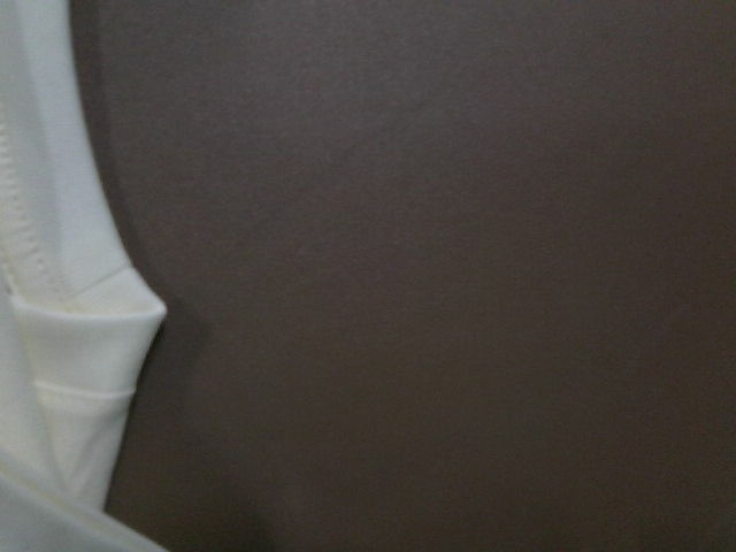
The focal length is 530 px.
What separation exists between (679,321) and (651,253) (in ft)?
0.087

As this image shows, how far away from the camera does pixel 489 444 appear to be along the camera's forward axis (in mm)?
171

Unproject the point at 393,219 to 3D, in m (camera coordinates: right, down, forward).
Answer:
(0.007, -0.016, 0.158)

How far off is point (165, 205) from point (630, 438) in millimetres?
169

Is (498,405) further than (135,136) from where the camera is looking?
Yes

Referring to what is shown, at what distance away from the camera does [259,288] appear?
0.497ft

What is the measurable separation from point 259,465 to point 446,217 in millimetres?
92

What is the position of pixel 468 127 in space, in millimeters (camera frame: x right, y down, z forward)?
(30, -45, 161)

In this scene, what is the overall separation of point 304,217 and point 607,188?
0.099 meters

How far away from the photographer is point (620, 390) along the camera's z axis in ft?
0.592

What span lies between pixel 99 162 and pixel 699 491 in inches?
8.86

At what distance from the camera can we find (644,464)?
0.608ft

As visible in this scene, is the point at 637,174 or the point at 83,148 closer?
the point at 83,148

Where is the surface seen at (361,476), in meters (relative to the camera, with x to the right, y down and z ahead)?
(-0.002, 0.062, 0.163)

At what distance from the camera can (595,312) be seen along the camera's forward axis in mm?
176

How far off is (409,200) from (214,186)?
0.185ft

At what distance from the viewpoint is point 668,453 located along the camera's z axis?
0.614 feet

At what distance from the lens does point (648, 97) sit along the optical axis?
17.4 centimetres

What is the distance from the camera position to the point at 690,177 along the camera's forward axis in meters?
0.180

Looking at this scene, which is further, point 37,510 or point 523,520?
point 523,520

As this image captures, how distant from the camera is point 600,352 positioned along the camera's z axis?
0.178 meters
